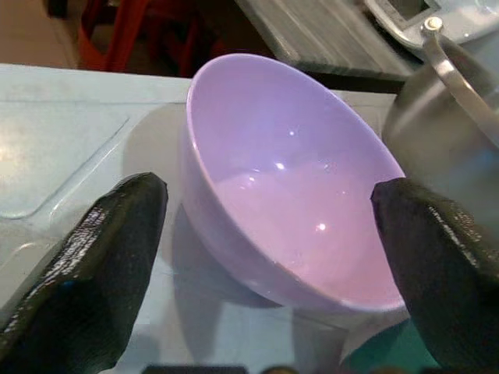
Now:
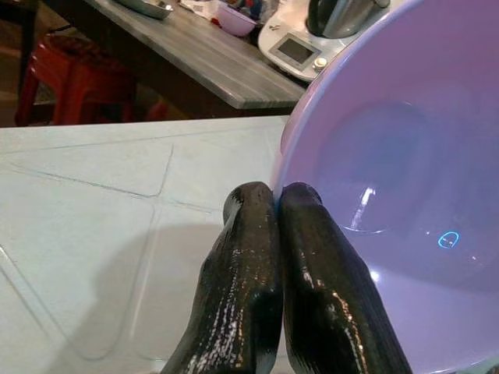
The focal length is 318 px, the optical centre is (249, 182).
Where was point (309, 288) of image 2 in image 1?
on the gripper
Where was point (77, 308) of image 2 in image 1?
out of view
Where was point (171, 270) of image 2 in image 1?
out of view
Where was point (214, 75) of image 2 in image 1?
[273, 13]
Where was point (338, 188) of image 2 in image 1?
out of view
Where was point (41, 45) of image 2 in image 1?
out of view
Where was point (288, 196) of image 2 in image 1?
on the gripper
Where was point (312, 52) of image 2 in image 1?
[427, 7]
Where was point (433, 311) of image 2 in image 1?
out of view
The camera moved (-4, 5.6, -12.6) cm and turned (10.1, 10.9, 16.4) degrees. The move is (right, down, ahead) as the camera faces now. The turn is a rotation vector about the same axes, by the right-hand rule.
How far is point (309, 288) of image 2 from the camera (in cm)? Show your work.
In image 1: it moves with the camera, so can't triangulate
Estimated depth ≈ 6.0 cm
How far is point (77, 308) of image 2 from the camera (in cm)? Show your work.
In image 1: out of view, so can't triangulate
Estimated depth ≈ 13.9 cm
